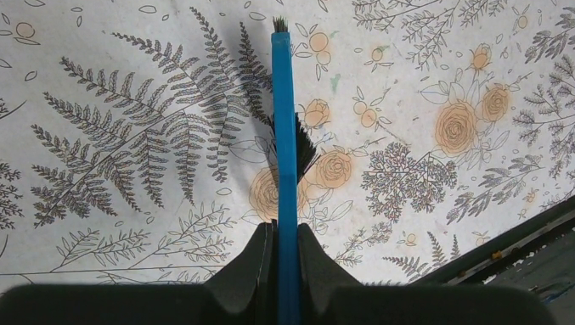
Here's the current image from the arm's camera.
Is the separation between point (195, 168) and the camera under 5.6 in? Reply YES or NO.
NO
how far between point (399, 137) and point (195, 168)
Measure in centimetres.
14.4 cm or so.
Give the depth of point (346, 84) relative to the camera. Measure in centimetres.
It's 24.3 cm away.
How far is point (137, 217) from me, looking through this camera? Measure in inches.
It's 8.3 in away.
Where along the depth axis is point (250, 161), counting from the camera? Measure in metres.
About 0.229 m.
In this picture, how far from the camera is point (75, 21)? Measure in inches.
The depth is 7.4 in.
